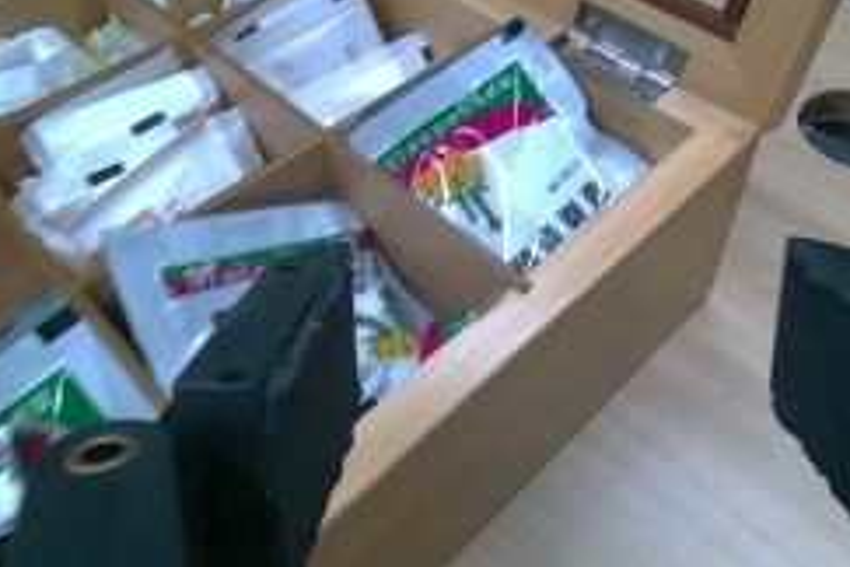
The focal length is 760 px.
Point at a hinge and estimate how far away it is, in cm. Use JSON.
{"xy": [613, 54], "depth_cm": 21.8}
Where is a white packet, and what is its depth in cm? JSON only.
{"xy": [484, 138], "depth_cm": 21.6}
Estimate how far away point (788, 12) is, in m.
0.186
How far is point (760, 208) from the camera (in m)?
0.280
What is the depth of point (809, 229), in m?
0.273
